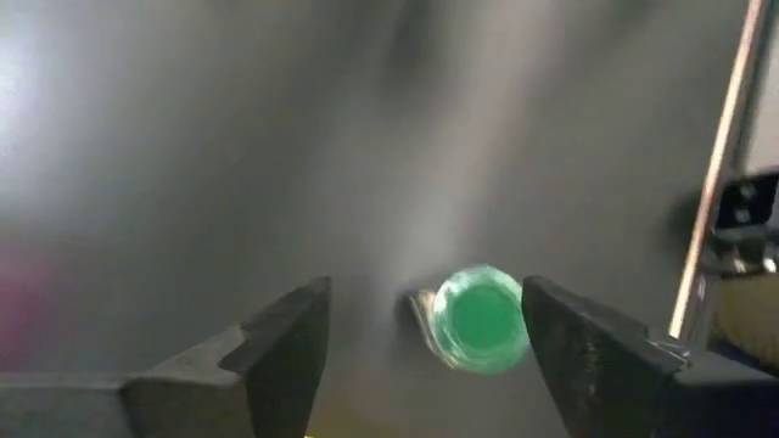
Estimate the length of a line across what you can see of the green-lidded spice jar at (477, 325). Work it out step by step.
True size: about 4.5 cm
Edges: (457, 271), (495, 373)
Apparent size = sqrt((495 - 457)^2 + (373 - 271)^2) = 109 px
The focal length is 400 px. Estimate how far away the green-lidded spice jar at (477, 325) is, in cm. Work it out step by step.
Depth = focal length * true size / apparent size = 400 * 4.5 / 109 = 16.5 cm
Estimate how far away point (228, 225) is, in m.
0.276
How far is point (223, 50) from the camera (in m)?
0.298
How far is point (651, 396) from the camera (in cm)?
6.0
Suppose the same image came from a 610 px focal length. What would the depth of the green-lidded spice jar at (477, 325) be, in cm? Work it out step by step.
Depth = focal length * true size / apparent size = 610 * 4.5 / 109 = 25.2 cm
